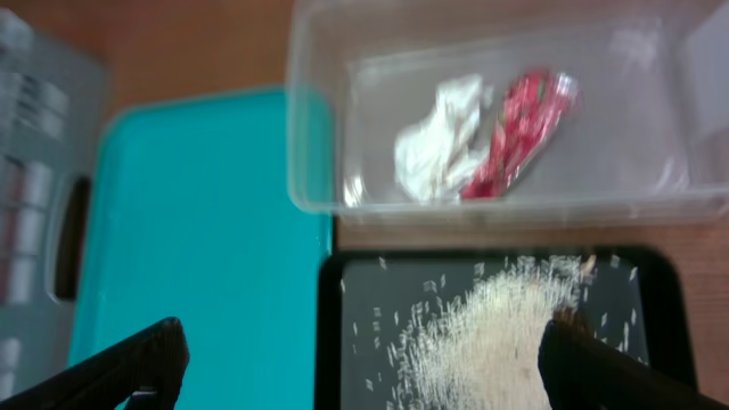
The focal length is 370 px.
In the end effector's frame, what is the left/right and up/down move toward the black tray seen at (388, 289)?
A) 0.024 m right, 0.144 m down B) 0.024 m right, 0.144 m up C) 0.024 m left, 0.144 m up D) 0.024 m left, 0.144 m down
A
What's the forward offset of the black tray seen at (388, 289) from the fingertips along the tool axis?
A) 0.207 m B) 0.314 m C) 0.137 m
A
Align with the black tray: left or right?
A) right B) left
A
